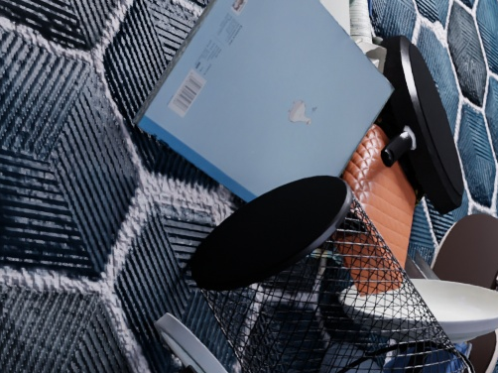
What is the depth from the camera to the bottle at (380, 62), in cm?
109.5
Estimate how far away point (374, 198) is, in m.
0.938
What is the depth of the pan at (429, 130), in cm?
104.7
